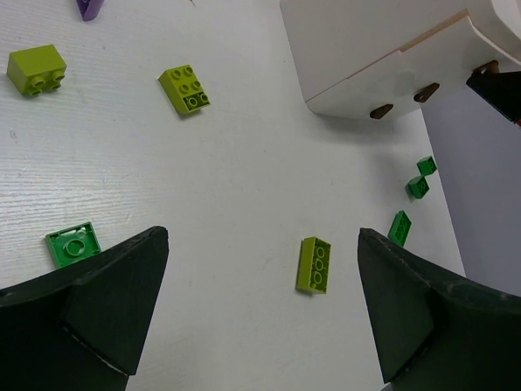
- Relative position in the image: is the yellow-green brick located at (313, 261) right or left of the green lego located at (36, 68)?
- Right
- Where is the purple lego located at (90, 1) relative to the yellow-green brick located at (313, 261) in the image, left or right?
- Left
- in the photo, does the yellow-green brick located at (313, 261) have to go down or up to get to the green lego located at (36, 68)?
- Up
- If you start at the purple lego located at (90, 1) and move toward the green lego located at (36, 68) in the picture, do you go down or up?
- Down
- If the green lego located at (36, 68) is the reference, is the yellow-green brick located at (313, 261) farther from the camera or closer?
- Farther
